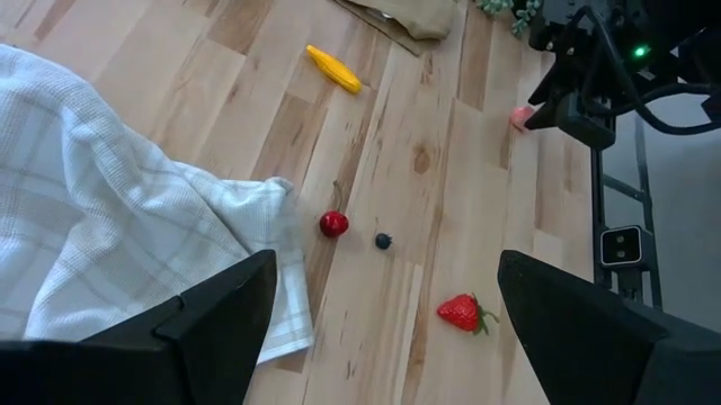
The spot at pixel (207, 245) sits 9.7 inches from the camera.
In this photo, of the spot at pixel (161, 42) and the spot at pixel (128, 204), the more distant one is the spot at pixel (161, 42).
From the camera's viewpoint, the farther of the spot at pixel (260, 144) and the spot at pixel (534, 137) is the spot at pixel (534, 137).
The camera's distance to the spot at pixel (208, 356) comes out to 2.6 inches.
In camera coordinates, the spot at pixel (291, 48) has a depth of 14.1 inches.
